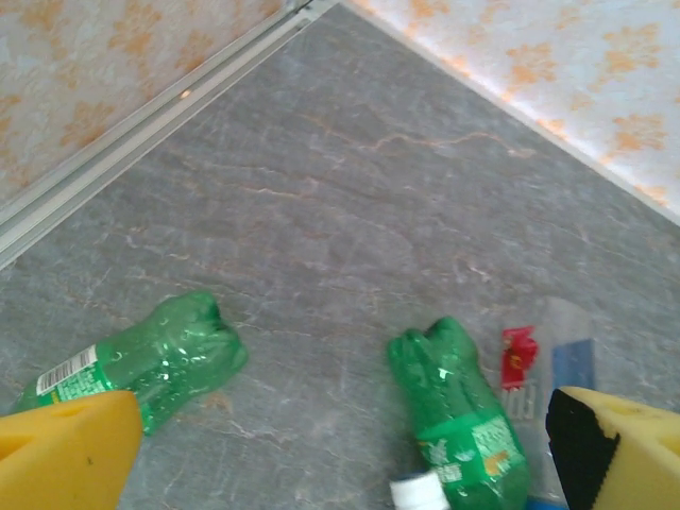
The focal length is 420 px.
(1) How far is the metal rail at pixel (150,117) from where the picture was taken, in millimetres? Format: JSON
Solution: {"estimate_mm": 383}
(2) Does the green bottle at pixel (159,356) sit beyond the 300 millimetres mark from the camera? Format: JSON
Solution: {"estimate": false}
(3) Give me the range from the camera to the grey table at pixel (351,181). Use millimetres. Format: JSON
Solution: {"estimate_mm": 384}
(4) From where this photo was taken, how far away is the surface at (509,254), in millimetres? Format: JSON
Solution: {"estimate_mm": 392}
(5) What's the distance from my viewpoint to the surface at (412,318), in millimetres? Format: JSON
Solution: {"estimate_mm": 339}
